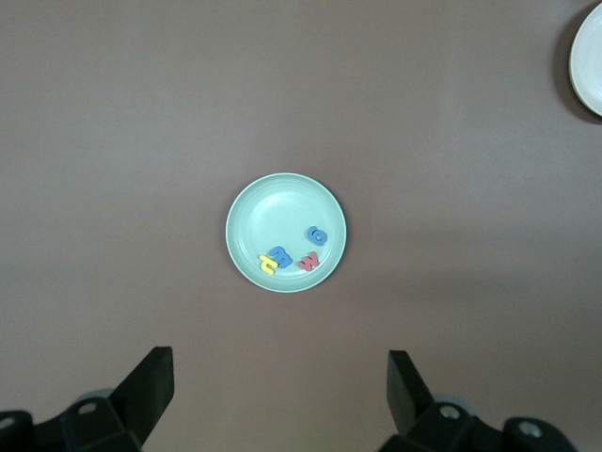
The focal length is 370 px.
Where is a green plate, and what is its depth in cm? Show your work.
Pixel: (273, 207)
Endpoints: (227, 217), (344, 247)
Apparent span = sqrt((344 - 227)^2 + (247 - 217)^2) = 121 px
Physical span: about 20.0 cm
Depth = focal length * physical span / apparent span = 370 * 20.0 / 121 = 61.2 cm
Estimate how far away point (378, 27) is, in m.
0.587
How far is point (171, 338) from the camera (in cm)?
65.2
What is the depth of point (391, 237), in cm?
62.8
